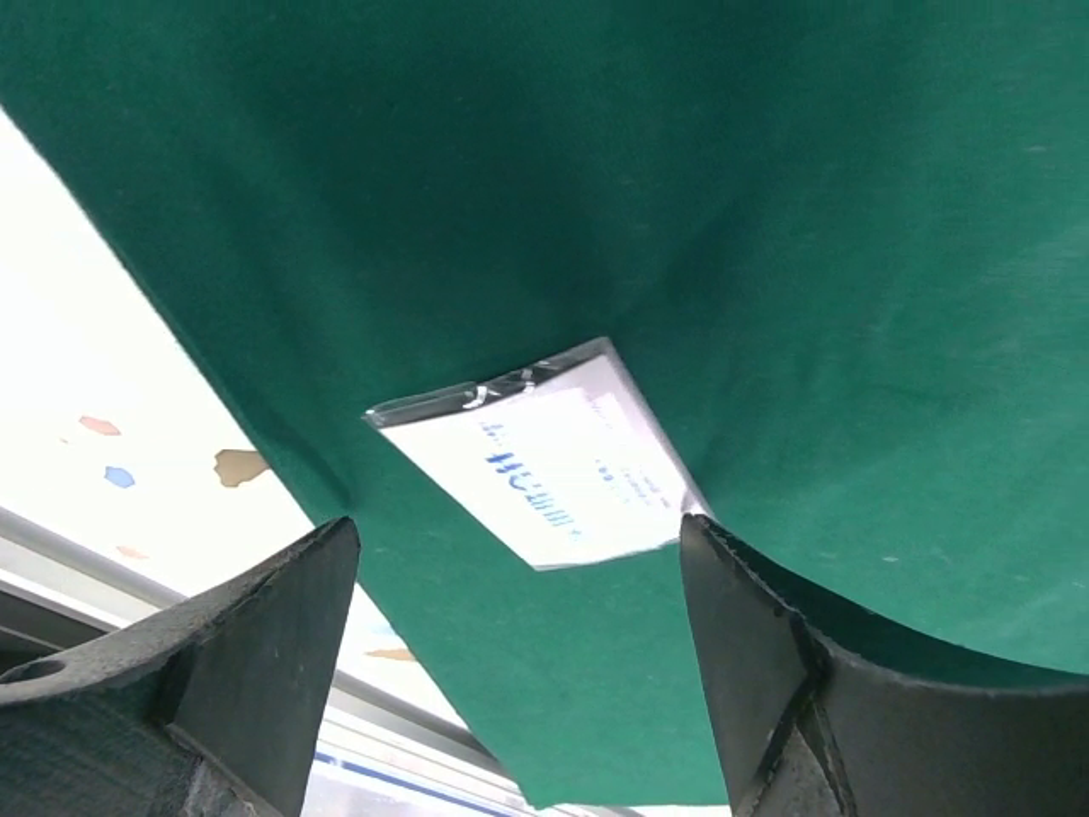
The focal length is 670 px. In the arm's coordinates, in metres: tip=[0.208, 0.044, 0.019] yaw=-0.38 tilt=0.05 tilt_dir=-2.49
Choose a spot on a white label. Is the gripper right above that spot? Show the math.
White label: pixel (565, 467)
Going straight down, the gripper lands at: (520, 500)
Gap right in the picture ≈ 0.010 m
Gap up in the picture ≈ 0.014 m
Picture right, in the arm's axes = (cos(yaw), sin(yaw)) = (cos(-0.38), sin(-0.38)) = (0.929, -0.371)
Picture up, in the arm's axes = (-sin(yaw), cos(yaw)) = (0.371, 0.929)
Move = gap right · picture right + gap up · picture up = 0.010 · (0.929, -0.371) + 0.014 · (0.371, 0.929) = (0.014, 0.009) m
Goal = tip + move = (0.208, 0.044) + (0.014, 0.009) = (0.222, 0.053) m
Length of the move = √(0.014² + 0.009²) = 0.017 m
Lined up (within 0.02 m)? 0.017 < 0.02, so yes
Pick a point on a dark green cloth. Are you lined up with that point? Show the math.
Dark green cloth: pixel (814, 208)
Going straight down, the gripper lands at: (520, 500)
Gap right in the picture ≈ 0.042 m
Gap up in the picture ≈ 0.078 m
Picture right, in the arm's axes = (cos(yaw), sin(yaw)) = (cos(-0.38), sin(-0.38)) = (0.929, -0.371)
Picture up, in the arm's axes = (-sin(yaw), cos(yaw)) = (0.371, 0.929)
Move = gap right · picture right + gap up · picture up = 0.042 · (0.929, -0.371) + 0.078 · (0.371, 0.929) = (0.068, 0.057) m
Goal = tip + move = (0.208, 0.044) + (0.068, 0.057) = (0.276, 0.101) m
Length of the move = √(0.068² + 0.057²) = 0.089 m
Lined up (within 0.02 m)? 0.089 ≥ 0.02, so no
